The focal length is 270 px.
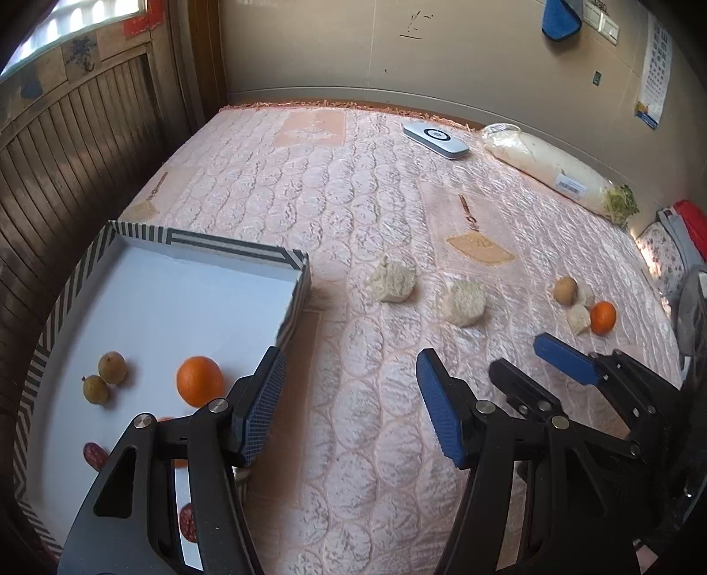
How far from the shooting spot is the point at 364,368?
0.172m

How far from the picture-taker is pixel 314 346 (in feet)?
0.585

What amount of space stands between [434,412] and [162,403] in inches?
6.74

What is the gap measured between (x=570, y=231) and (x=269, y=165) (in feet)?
1.355

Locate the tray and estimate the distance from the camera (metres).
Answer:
[230, 248], 0.186 metres

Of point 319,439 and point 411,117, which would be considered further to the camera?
point 411,117

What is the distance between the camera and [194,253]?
19.9 cm

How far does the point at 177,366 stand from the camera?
15.8 centimetres

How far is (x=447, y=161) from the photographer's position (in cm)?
33.3

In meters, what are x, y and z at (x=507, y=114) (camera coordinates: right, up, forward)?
(0.431, 0.478, 0.541)

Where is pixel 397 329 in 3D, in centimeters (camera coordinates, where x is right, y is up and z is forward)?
(3.3, -2.9, 19.0)

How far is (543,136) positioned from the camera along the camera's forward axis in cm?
56.1

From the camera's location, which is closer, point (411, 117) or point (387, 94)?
point (411, 117)

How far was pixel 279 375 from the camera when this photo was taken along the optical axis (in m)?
0.110

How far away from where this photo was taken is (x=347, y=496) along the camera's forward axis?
0.126 m

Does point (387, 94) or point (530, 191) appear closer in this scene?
point (530, 191)

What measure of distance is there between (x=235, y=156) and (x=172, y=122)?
318 mm

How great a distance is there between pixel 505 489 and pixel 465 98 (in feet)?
2.537
